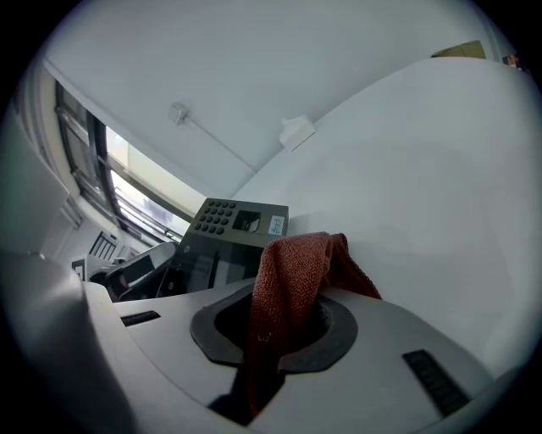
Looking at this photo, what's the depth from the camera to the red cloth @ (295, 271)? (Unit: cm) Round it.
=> Looks like 8 cm.
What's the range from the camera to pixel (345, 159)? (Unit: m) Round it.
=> The depth is 0.17 m.
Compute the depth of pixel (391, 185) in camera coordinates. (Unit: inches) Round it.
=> Roughly 4 in from the viewpoint.
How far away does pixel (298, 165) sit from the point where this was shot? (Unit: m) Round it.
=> It's 0.29 m away.
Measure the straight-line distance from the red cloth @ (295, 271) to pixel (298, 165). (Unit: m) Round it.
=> The distance is about 0.26 m.
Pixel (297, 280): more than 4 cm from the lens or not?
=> yes
